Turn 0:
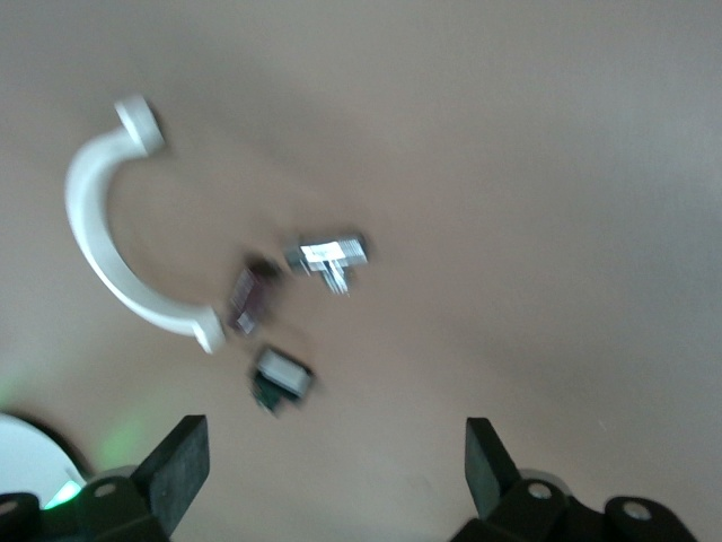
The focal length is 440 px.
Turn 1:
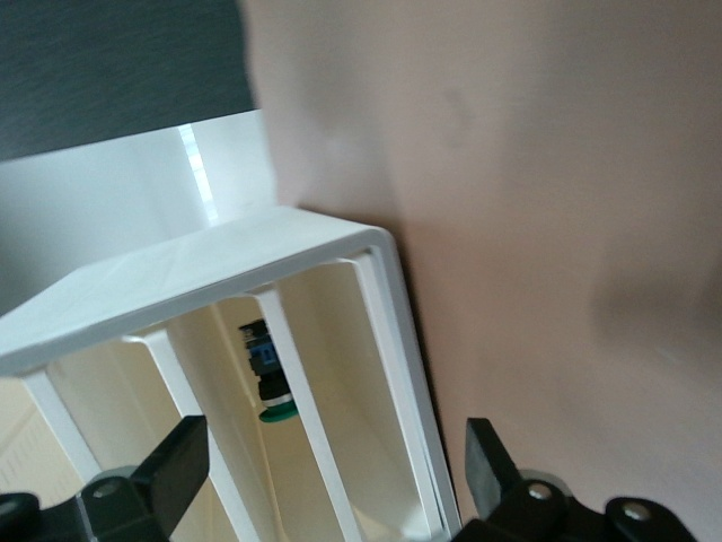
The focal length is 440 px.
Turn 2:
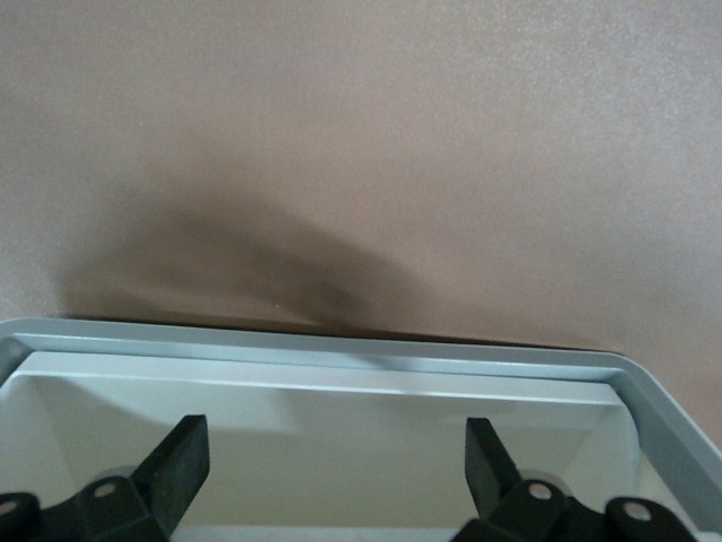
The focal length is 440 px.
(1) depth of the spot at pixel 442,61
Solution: about 14.0 centimetres
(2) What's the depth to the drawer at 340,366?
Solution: about 18.3 centimetres
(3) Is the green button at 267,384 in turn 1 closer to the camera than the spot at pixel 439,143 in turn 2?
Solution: no
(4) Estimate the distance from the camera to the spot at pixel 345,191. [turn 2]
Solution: about 16.3 centimetres
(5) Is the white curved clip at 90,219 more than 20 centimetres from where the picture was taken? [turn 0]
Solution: yes
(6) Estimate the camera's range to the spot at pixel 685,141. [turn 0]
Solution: about 25.7 centimetres
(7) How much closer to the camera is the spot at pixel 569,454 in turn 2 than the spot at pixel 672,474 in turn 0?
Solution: 16.0 centimetres
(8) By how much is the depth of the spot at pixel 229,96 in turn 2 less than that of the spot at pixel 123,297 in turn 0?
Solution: 23.2 centimetres
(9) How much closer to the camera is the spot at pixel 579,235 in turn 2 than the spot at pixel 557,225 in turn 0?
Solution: 12.0 centimetres
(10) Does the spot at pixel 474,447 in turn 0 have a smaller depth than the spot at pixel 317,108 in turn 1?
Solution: yes
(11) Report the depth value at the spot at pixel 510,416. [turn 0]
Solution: about 37.9 centimetres
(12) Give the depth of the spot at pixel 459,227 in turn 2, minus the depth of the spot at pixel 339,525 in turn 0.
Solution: -33.0 centimetres
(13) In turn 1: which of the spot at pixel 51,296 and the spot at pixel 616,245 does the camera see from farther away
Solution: the spot at pixel 51,296
